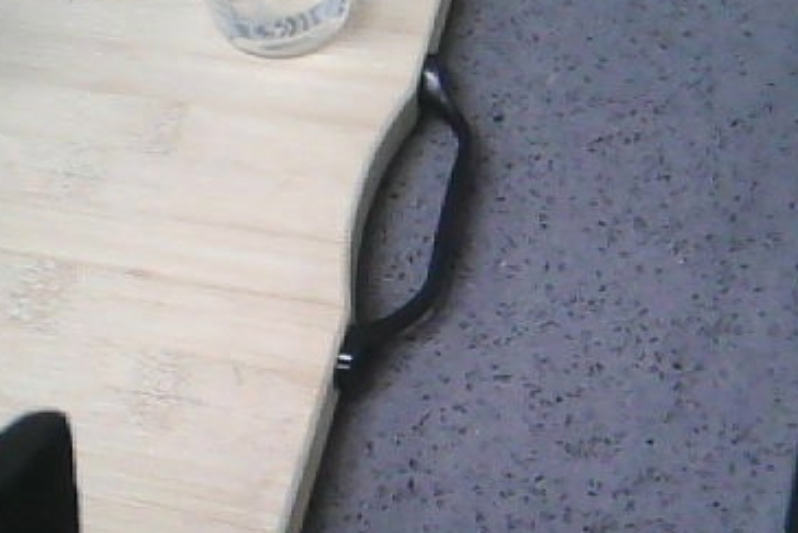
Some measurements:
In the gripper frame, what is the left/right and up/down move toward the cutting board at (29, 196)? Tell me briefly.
You'd move 0.117 m to the left and 0.039 m down.

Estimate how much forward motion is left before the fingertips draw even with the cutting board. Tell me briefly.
I'd say 0.190 m.

